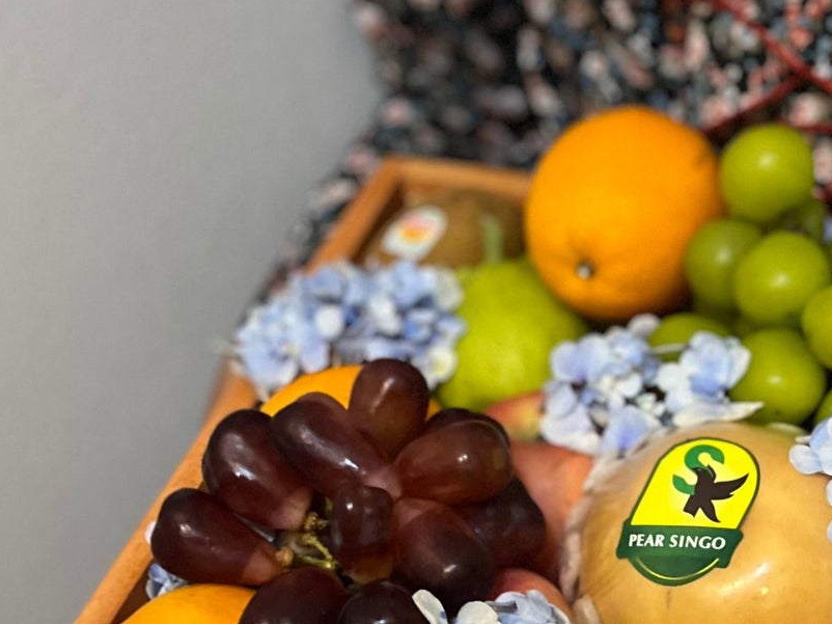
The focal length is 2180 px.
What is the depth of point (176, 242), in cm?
85.1
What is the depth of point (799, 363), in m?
0.711
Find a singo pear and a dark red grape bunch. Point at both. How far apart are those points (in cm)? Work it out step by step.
Singo pear: at (718, 570), depth ≈ 65.8 cm
Dark red grape bunch: at (351, 523), depth ≈ 64.1 cm
Difference across the image ≈ 10.9 cm
Depth difference = 65.8 - 64.1 = 1.7 cm
Distance = sqrt(difference across the image^2 + depth difference^2) = sqrt(10.9^2 + 1.7^2) = 11.0 cm
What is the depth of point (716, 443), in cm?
67.8
